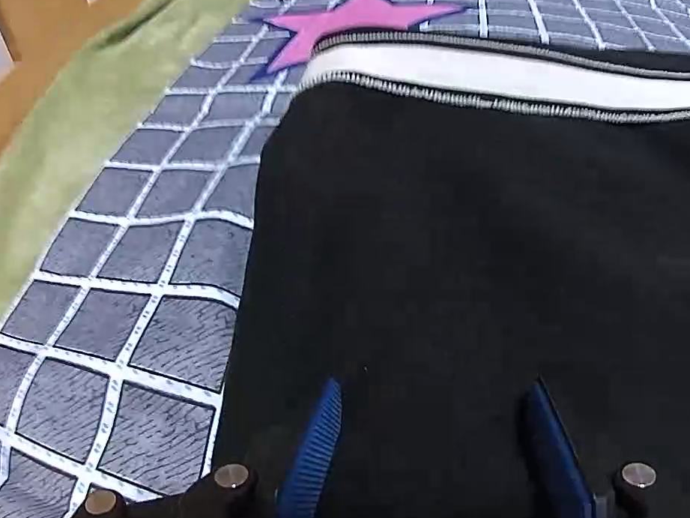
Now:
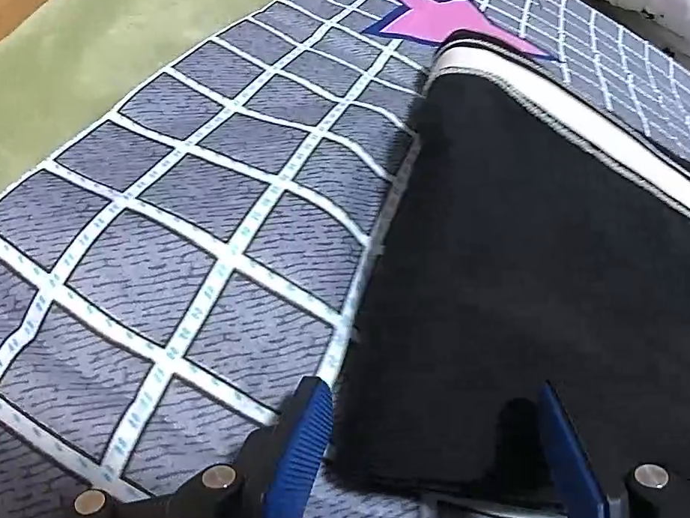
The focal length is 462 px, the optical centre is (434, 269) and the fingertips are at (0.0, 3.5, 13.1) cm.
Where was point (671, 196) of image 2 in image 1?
[619, 109]
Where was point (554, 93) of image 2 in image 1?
[429, 55]
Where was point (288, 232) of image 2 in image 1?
[164, 334]
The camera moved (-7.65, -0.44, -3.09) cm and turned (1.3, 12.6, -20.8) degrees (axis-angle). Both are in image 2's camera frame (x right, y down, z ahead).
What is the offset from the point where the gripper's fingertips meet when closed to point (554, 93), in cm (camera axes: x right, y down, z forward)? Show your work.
In image 1: (429, 55)
Lens distortion: significant, but it mostly cancels in the depth
Without the rotation = (429, 55) rotated by (-1.3, -12.6, 20.8) degrees = (404, 60)
Shift in x = 404 - 554 = -150 px
Pixels from centre = 404 - 434 = -30 px
Depth = (focal length × move right - pixels from centre × move ahead) / shift = (462 × (-7.65) - (-30) × (-3.09)) / (-150) = (-3534.3 - 92.7) / (-150) = -3627 / (-150) = 24.2 cm
Right of the camera ≈ 6.8 cm
Down from the camera ≈ -10.0 cm
Offset = (right, down, depth) - fingertips = (6.8, -10.0, 24.2) - (0.0, 3.5, 13.1) = (6.8, -13.5, 11.1) cm
Between the fingers? no
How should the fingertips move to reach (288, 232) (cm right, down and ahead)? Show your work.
In image 1: (164, 334)
Lens distortion: too large to triangulate
Depth by eye ≈ 15.1 cm
Right of the camera ≈ -4.9 cm
Down from the camera ≈ -1.3 cm
Offset = (right, down, depth) - fingertips = (-4.9, -1.3, 15.1) - (0.0, 3.5, 13.1) = (-4.9, -4.8, 2.0) cm
Between the fingers? no
